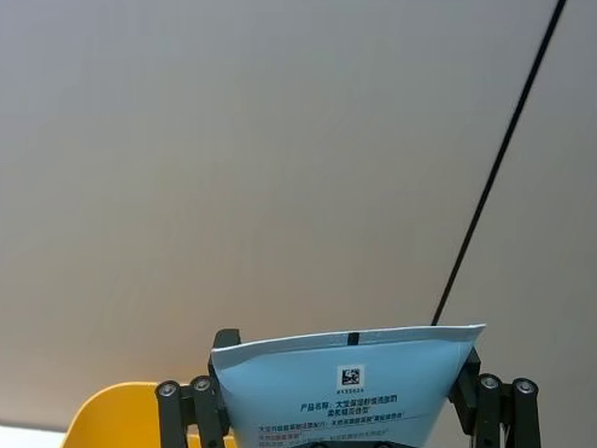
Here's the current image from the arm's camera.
### Quick one: depth of the point at (x=499, y=242)? I need it in cm.
about 28.0 cm

### Quick one: depth of the point at (x=579, y=169)? I need it in cm.
about 25.0 cm

### Between the point at (x=439, y=252) and the point at (x=499, y=242), what's the distance? I need it in cm.
about 3.6 cm

### What is the direct line distance between the point at (x=259, y=221) and the point at (x=258, y=262)? I need it in cm.
about 3.1 cm

### Depth reading at the point at (x=579, y=234)? I need it in cm.
about 27.3 cm

### how about the point at (x=439, y=252), is it farther than 20 cm from the camera
yep

### How far away does the point at (x=11, y=313) sit from the point where this was shot? I need it in cm.
about 34.4 cm

